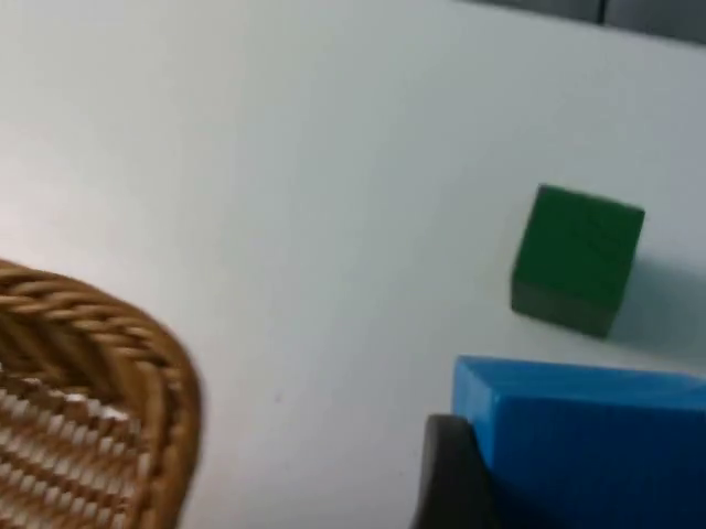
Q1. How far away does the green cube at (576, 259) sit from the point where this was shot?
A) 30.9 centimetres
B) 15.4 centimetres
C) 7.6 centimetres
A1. A

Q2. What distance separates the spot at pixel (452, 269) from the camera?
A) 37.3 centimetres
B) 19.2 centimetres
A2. A

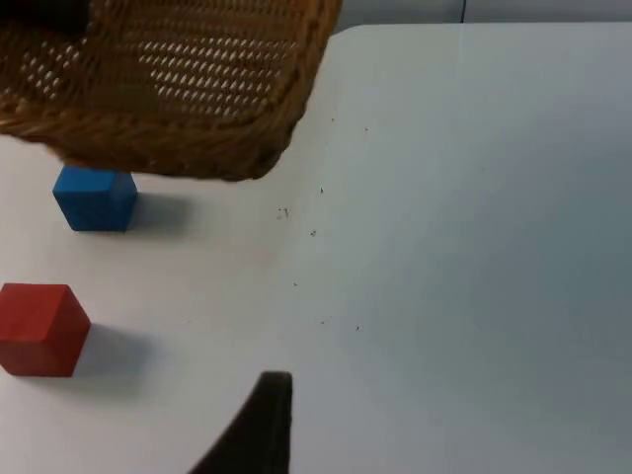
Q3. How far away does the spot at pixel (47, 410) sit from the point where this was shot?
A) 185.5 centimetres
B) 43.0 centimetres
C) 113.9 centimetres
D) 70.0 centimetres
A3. B

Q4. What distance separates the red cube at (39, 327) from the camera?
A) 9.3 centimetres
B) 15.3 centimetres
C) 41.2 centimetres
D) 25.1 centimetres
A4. C

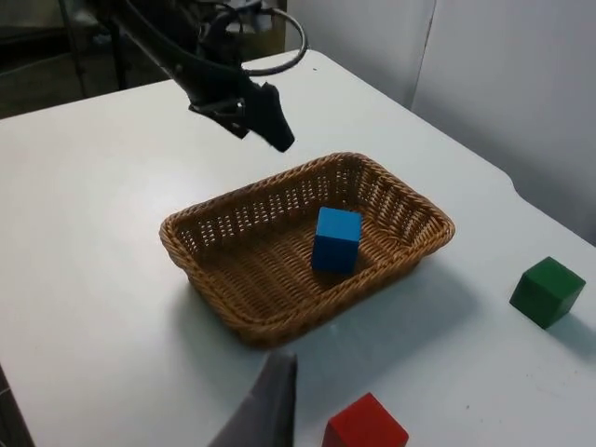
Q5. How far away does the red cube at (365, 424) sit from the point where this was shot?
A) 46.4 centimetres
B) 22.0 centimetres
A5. A

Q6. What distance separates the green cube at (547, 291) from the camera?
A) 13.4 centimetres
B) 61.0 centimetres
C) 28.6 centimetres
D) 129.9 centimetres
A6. B

